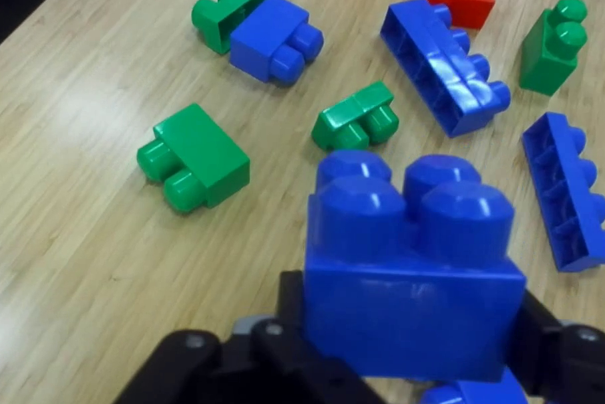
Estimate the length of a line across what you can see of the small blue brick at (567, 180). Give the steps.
True span: about 12.6 cm
Endpoints: (548, 112), (593, 267)
Span in the image = sqrt((593 - 548)^2 + (267 - 112)^2) = 161 px
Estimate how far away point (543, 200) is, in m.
0.380
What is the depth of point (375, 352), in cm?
14.6
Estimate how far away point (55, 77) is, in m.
0.373
